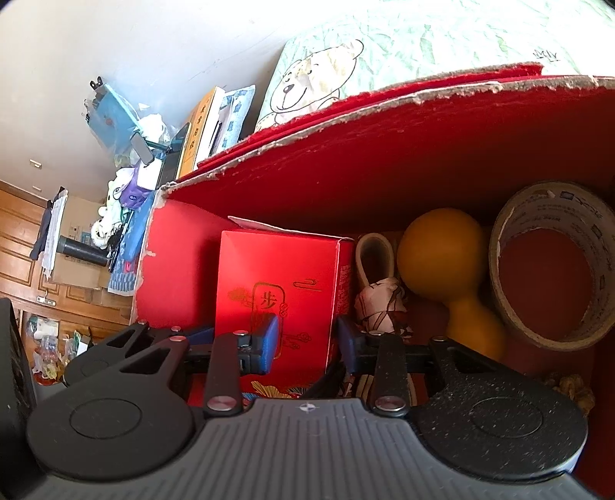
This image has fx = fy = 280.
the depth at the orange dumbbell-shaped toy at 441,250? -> Approx. 14.0 centimeters
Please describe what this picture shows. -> A black gripper is positioned over an open red container holding several assorted items, with a cluttered room and a wooden door visible in the background.
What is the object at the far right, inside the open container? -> It is a brown ring that resembles a roll of tape or a cardboard core.
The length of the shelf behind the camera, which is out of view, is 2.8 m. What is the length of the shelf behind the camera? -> It is 2.8 m.
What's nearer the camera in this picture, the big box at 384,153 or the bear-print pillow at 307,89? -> The big box
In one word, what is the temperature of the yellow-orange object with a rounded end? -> Unknown
